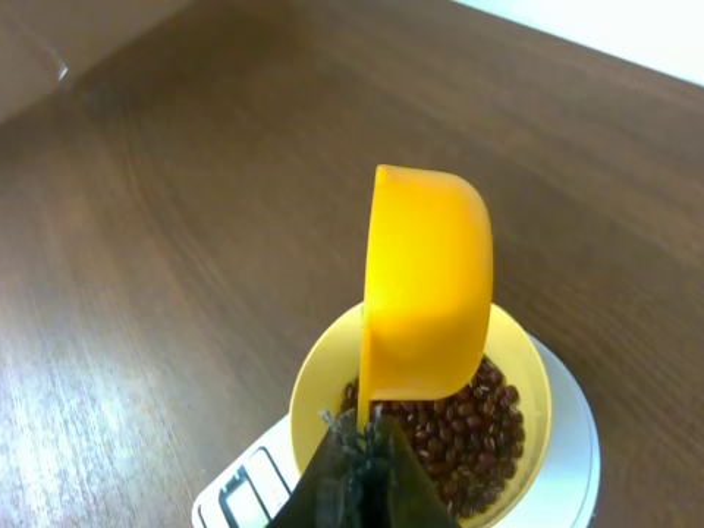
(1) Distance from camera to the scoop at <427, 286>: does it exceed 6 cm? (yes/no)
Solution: yes
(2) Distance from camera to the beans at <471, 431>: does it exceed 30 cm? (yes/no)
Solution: no
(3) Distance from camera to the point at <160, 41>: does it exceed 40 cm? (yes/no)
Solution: yes
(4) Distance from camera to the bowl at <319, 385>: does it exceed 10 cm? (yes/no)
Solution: yes
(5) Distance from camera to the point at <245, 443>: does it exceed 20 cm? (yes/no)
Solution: yes
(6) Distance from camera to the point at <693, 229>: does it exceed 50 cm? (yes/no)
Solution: no
